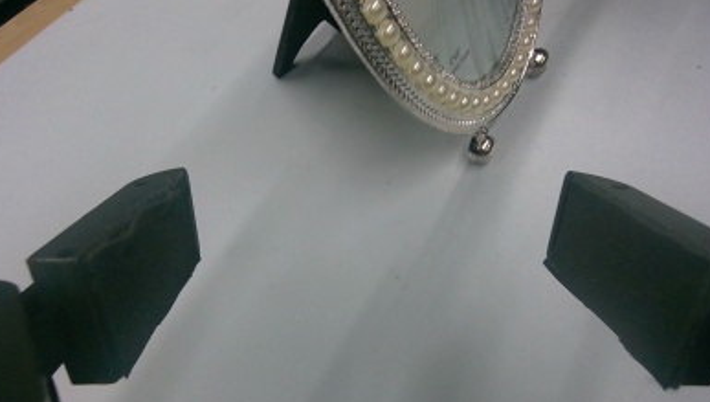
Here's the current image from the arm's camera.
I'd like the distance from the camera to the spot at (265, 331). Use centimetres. 14.5
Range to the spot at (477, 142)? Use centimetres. 16.3
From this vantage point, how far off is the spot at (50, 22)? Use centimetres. 31.1
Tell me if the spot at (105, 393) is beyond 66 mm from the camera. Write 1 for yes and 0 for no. 1
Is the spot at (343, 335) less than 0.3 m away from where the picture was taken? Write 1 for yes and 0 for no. 1
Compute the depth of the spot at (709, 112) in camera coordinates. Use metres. 0.165
